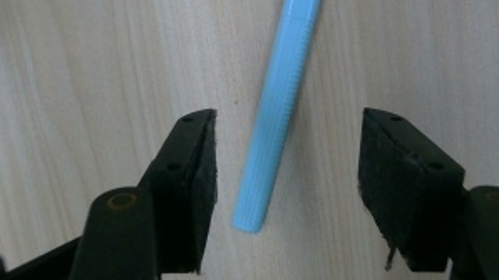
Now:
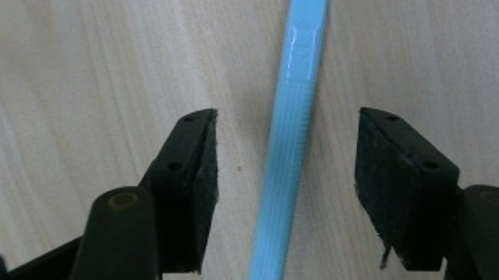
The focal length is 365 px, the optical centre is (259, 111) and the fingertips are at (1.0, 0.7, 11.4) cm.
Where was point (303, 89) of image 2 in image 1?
[303, 26]
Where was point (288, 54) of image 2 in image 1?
out of view
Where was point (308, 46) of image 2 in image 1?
out of view
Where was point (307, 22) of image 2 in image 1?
out of view
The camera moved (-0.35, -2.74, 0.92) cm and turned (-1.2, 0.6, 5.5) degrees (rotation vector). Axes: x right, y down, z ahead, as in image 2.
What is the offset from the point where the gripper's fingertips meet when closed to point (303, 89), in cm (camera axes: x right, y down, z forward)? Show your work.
Same point in image 1: (303, 26)
Lens distortion: small
With the camera's turn undone = (303, 26) rotated by (1.2, -0.6, -5.5) degrees = (291, 14)
Disparity in y = 14 − 89 = -75 px
Pixels from centre = 14 − 111 = -97 px
Depth = (focal length × move down − pixels from centre × move ahead) ÷ disparity = (365 × (-2.74) − (-97) × 0.92) ÷ (-75) = (-1000.1 − (-89.24)) ÷ (-75) = -910.86 ÷ (-75) = 12.1 cm
Right of the camera = (x − centre x) × depth ÷ focal length = (303 − 259) × 12.1 ÷ 365 = 1.5 cm
Down from the camera = (y − centre y) × depth ÷ focal length = (89 − 111) × 12.1 ÷ 365 = -0.7 cm
From the fingertips = (right, down, depth) − fingertips = (1.5, -0.7, 12.1) − (1.0, 0.7, 11.4) = (0.5, -1.4, 0.7) cm
If I closed now, would that point be between the fingertips? maybe
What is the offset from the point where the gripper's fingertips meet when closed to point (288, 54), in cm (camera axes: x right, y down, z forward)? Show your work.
Same point in image 1: out of view, so can't triangulate
Depth by eye ≈ 12.1 cm
Right of the camera = (x − centre x) × depth ÷ focal length = (288 − 259) × 12.1 ÷ 365 = 1.0 cm
Down from the camera = (y − centre y) × depth ÷ focal length = (54 − 111) × 12.1 ÷ 365 = -1.9 cm
From the fingertips = (right, down, depth) − fingertips = (1.0, -1.9, 12.1) − (1.0, 0.7, 11.4) = (0.0, -2.6, 0.7) cm
If I closed now, would that point be between the fingertips? no
